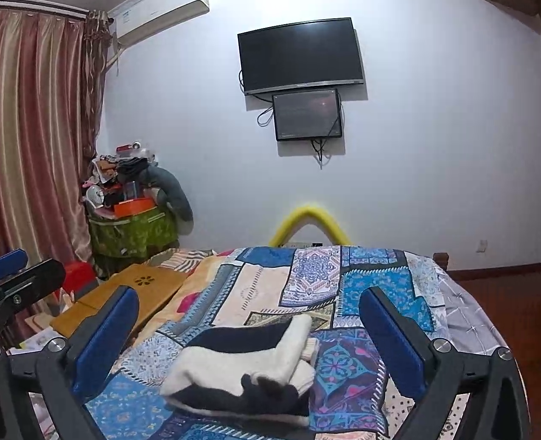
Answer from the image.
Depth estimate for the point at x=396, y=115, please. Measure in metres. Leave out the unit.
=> 1.36
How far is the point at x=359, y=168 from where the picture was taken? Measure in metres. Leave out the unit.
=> 1.52
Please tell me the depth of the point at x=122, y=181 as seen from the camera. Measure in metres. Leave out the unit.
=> 1.67
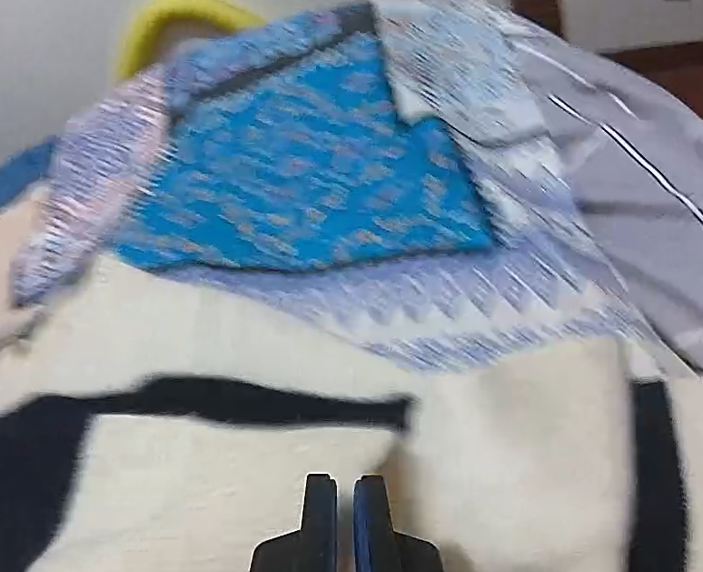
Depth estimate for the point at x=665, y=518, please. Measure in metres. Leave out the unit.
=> 0.17
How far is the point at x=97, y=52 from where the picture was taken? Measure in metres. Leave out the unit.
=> 1.24
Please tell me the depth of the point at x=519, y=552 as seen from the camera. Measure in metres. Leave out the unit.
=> 0.14
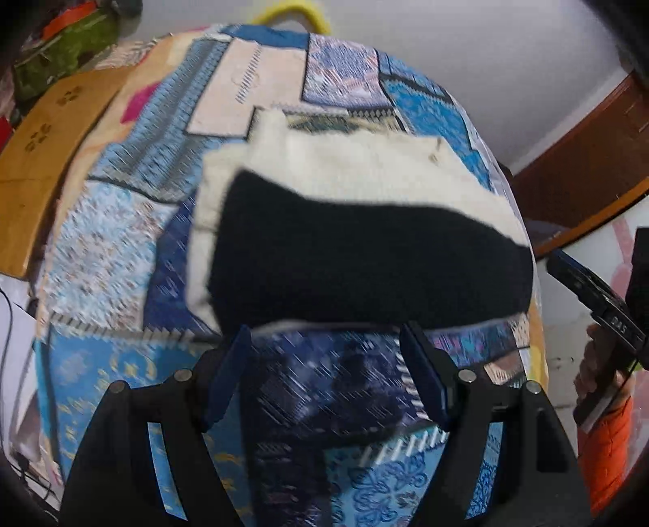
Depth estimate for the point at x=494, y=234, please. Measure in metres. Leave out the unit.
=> 0.21
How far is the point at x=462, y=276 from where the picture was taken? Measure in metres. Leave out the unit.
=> 0.18
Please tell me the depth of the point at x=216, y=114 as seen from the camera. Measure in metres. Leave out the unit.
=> 0.31
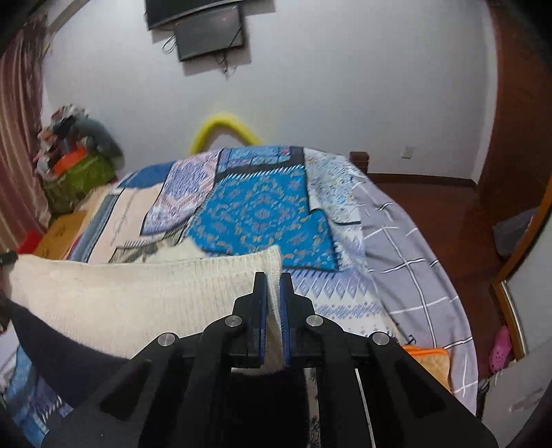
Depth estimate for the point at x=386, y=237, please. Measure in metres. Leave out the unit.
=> 0.35
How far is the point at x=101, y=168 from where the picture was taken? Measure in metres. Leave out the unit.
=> 1.24
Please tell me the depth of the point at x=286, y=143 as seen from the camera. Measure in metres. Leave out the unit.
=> 1.29
